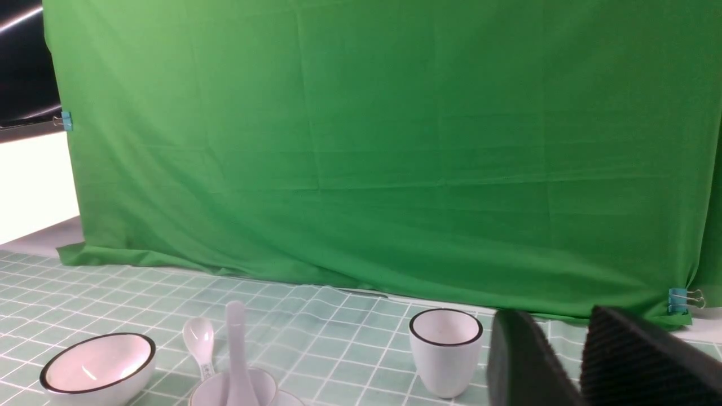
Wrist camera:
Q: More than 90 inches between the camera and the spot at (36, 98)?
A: no
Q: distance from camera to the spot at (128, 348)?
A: around 23.2 inches
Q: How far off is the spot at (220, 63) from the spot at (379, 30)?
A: around 10.2 inches
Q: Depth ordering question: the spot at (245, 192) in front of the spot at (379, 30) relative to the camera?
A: no
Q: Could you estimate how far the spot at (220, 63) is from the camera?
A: around 30.7 inches
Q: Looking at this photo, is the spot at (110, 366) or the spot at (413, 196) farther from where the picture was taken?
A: the spot at (413, 196)
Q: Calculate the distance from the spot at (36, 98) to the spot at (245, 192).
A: around 26.0 inches
